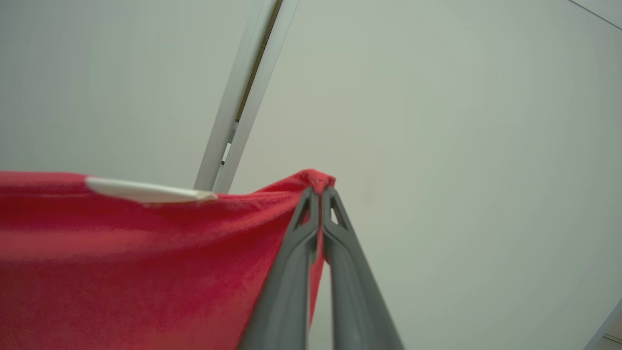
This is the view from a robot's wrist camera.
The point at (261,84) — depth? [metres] about 0.516m
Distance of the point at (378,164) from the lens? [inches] about 21.0in
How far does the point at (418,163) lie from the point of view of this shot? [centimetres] about 53.0cm
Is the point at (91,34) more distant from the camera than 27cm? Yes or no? yes
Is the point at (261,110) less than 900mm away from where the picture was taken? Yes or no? yes
